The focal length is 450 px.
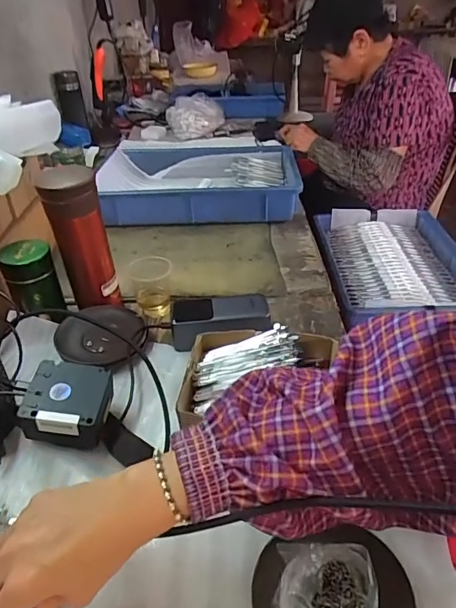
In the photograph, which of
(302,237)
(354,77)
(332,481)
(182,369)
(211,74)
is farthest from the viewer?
(211,74)

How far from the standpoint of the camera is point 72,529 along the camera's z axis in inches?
11.41

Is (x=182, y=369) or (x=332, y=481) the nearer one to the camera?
(x=332, y=481)

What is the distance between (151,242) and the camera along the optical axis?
0.835 m

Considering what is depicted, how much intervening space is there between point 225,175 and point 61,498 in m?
0.859

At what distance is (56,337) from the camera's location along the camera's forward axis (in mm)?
592

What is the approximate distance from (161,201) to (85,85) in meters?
0.769

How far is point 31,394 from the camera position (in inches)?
17.64

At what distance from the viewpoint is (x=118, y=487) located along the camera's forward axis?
0.992 feet

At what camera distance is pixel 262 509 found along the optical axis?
10.97 inches

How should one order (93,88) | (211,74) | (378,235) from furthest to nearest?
1. (211,74)
2. (93,88)
3. (378,235)

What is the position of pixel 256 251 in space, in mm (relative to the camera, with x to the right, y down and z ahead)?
(51, -94, 799)

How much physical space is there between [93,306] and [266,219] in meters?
0.412

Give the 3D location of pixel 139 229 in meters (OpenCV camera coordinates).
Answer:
(-0.175, -0.147, 0.879)

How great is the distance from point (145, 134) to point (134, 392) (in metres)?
1.049

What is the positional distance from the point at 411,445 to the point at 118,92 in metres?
1.551

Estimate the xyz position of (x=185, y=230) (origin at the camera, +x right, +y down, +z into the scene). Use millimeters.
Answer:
(-82, -143, 867)

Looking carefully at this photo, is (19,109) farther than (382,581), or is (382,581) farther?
(19,109)

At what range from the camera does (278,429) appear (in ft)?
0.956

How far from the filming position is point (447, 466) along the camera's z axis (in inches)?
11.32

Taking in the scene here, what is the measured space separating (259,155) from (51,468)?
0.814 m

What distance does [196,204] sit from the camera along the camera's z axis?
0.856 metres

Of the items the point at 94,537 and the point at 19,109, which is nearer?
the point at 94,537
